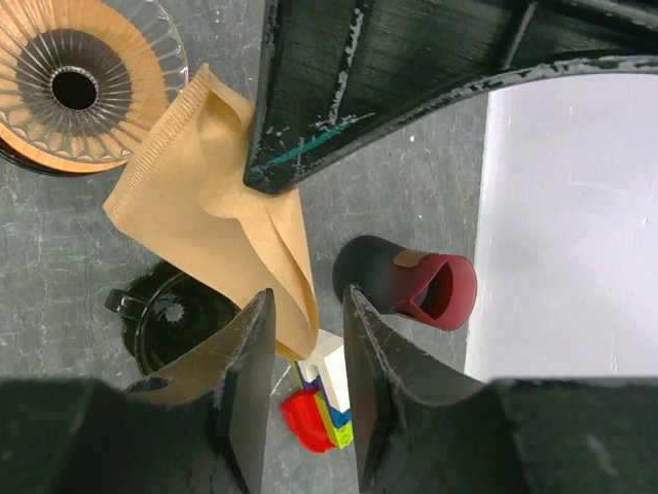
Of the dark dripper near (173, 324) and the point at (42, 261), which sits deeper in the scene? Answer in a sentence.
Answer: The dark dripper near (173, 324) is further.
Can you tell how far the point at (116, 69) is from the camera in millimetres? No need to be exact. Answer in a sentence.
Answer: The depth is 260 mm.
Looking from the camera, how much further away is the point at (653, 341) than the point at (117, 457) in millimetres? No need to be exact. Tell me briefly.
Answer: Just about 473 mm.
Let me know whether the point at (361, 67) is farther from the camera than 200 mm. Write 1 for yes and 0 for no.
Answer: 0
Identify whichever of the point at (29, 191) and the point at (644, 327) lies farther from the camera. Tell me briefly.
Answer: The point at (644, 327), I'd say.
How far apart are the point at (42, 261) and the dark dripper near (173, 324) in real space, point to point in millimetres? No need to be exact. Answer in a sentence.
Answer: It's about 115 mm.
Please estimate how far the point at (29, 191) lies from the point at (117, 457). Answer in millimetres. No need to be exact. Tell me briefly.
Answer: Best guess: 351 mm.
